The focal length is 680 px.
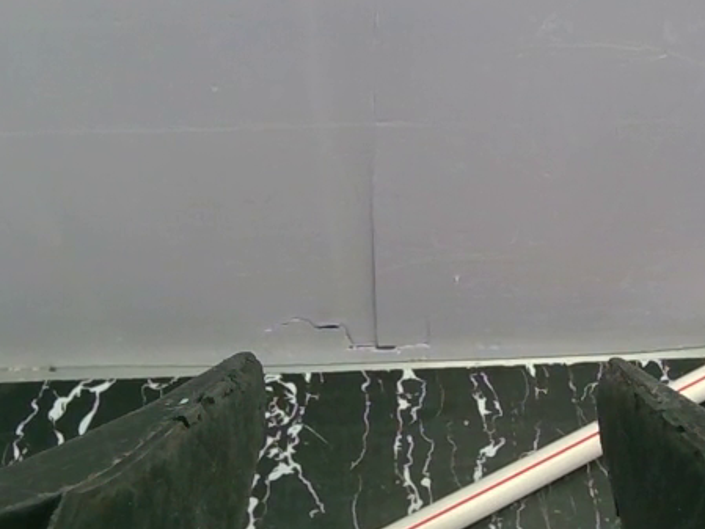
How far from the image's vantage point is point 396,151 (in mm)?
432

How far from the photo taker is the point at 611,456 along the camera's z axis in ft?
0.425

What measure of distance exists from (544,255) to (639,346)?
15.3 cm

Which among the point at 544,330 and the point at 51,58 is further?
the point at 544,330

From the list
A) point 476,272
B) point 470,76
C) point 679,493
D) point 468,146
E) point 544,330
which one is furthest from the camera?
point 544,330

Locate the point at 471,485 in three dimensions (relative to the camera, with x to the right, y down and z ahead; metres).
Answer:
(0.087, 0.161, 0.481)

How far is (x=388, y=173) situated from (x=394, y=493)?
0.239m

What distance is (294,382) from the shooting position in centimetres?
57.3

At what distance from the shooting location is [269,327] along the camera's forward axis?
1.858 feet

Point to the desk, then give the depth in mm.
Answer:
[415,426], 538 mm

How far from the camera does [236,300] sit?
0.541 m

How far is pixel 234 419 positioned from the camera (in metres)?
0.131

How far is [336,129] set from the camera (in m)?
0.421

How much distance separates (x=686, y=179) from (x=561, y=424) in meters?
0.216

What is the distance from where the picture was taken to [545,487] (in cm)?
49.6

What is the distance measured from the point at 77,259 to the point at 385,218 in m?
0.223

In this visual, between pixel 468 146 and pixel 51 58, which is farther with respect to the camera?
pixel 468 146

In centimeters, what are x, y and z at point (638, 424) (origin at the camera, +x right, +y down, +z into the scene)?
(5.0, 2.8, 11.2)
